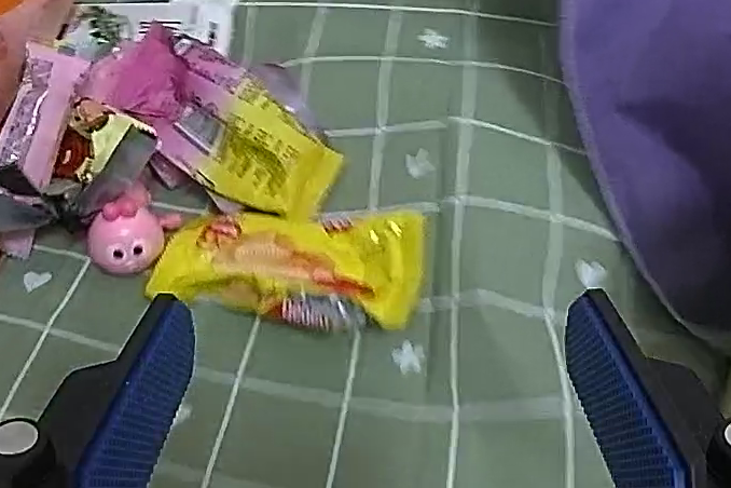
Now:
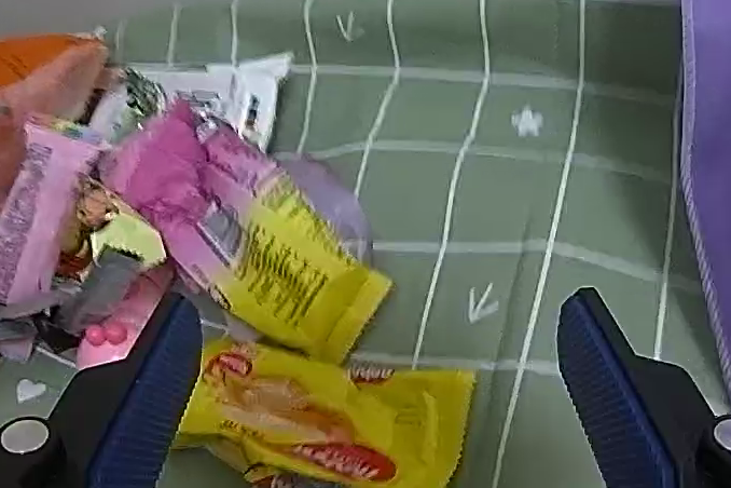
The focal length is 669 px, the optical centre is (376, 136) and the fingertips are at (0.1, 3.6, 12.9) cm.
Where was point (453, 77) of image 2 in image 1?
[372, 6]
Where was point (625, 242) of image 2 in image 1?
[519, 118]
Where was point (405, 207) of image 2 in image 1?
[345, 104]
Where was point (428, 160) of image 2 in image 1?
[360, 67]
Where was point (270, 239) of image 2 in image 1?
[249, 126]
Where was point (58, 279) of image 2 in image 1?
[55, 178]
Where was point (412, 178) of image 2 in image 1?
[347, 83]
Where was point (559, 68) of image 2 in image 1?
out of view
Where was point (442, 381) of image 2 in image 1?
[398, 223]
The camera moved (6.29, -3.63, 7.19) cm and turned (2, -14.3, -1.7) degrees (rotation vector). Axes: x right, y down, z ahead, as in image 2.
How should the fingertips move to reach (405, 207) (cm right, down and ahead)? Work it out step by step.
In image 1: (345, 104)
Lens distortion: small
Corrected for the turn = (345, 104) rotated by (-2, 14.3, 1.7) degrees = (514, 129)
Disparity in x = 514 - 405 = 109 px
Pixels from centre = 514 - 376 = 138 px
Depth = (focal length × move right - pixels from centre × move ahead) / disparity = (669 × 6.29 - 138 × 7.19) / 109 = (4208.01 - 992.22) / 109 = 3215.79 / 109 = 29.5 cm
Right of the camera = (x - centre x) × depth / focal length = (405 - 376) × 29.5 / 669 = 1.3 cm
Down from the camera = (y - centre y) × depth / focal length = (207 - 136) × 29.5 / 669 = 3.1 cm
From the fingertips = (right, down, depth) - fingertips = (1.3, 3.1, 29.5) - (0.1, 3.6, 12.9) = (1.2, -0.5, 16.6) cm
Between the fingers? no
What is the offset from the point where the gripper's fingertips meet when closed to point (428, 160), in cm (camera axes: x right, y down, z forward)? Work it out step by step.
In image 1: (360, 67)
Lens distortion: small
Corrected for the turn = (360, 67) rotated by (-2, 14.3, 1.7) degrees = (531, 91)
Disparity in x = 531 - 428 = 103 px
Pixels from centre = 531 - 376 = 155 px
Depth = (focal length × move right - pixels from centre × move ahead) / disparity = (669 × 6.29 - 155 × 7.19) / 103 = (4208.01 - 1114.45) / 103 = 3093.56 / 103 = 30.0 cm
Right of the camera = (x - centre x) × depth / focal length = (428 - 376) × 30.0 / 669 = 2.3 cm
Down from the camera = (y - centre y) × depth / focal length = (160 - 136) × 30.0 / 669 = 1.1 cm
From the fingertips = (right, down, depth) - fingertips = (2.3, 1.1, 30.0) - (0.1, 3.6, 12.9) = (2.2, -2.5, 17.1) cm
Between the fingers? no
